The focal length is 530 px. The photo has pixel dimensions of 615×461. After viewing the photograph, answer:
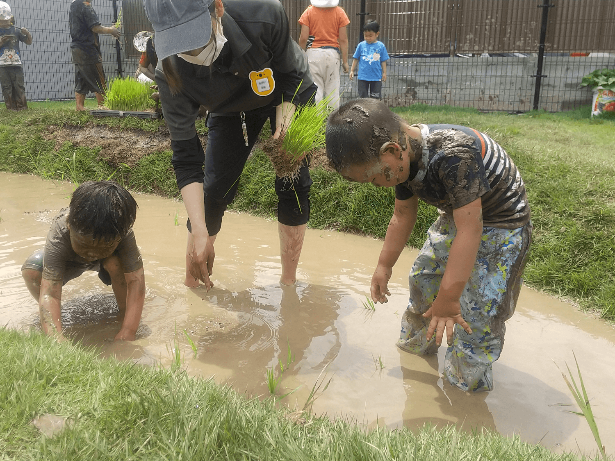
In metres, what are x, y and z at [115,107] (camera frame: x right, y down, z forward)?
(-2.70, -1.73, 7.38)

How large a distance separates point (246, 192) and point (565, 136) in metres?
4.29

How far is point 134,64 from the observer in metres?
13.1

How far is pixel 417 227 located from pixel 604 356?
185 centimetres

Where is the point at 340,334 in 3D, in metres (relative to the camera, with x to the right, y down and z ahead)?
(0.18, 0.58, 2.96)

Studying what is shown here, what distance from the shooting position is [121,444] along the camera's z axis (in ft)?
5.01

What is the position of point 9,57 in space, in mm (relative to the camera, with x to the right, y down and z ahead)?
(-5085, -2949, 8932)

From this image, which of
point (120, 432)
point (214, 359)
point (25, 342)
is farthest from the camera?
point (214, 359)

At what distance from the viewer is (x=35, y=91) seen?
13.0 metres

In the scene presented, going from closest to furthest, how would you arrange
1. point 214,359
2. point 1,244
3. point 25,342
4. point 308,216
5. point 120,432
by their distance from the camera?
point 120,432 → point 25,342 → point 214,359 → point 308,216 → point 1,244

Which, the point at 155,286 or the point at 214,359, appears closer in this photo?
the point at 214,359

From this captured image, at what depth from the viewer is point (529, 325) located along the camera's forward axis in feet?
10.0

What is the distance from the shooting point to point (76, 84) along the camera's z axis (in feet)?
27.8

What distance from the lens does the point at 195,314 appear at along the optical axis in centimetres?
312

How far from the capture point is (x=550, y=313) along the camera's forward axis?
322cm

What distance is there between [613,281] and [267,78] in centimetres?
247

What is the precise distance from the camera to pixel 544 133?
6.87 m

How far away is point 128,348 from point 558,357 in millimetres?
2199

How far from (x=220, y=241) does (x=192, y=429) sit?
2.94 m

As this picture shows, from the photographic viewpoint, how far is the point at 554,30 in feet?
32.1

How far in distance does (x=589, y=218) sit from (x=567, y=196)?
0.32 meters
